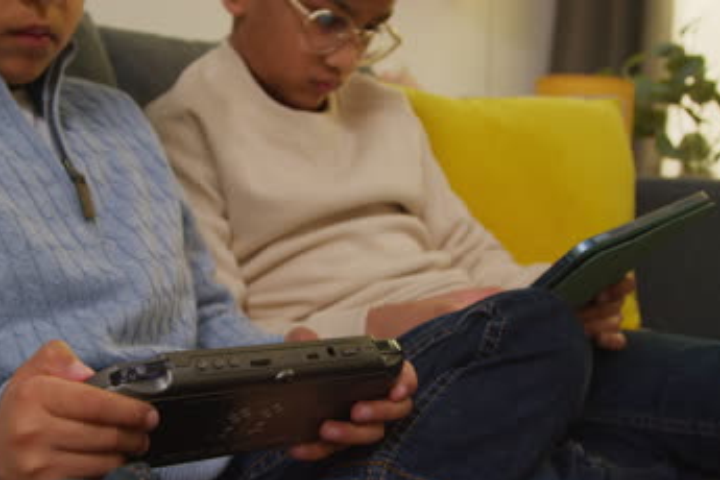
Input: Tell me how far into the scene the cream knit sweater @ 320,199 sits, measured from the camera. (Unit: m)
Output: 1.22 m
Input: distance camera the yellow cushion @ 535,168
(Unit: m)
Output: 1.49 m
